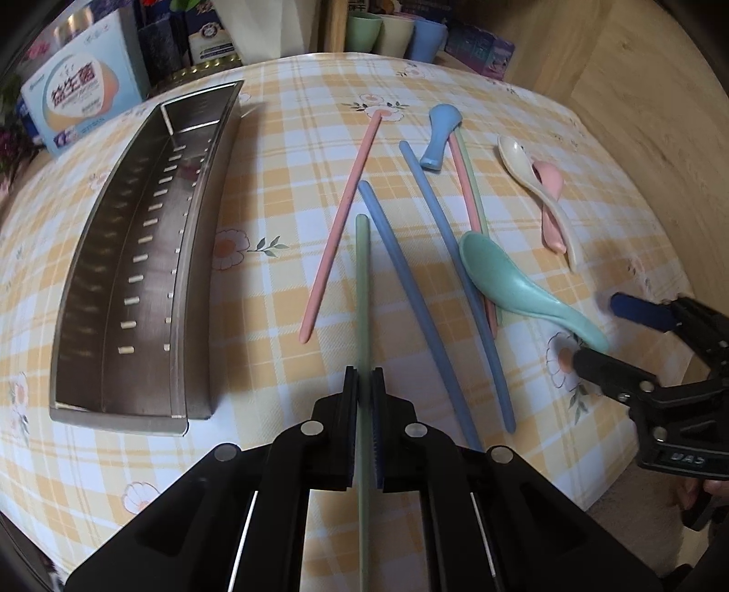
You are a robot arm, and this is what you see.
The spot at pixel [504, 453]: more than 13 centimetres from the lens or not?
No.
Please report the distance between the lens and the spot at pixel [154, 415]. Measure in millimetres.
77 millimetres.
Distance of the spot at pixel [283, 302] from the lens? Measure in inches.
5.7 inches.
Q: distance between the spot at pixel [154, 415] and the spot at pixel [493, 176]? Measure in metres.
0.284 metres.
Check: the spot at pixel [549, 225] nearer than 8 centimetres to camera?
No.
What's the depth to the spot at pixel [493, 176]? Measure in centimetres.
21.4 centimetres.
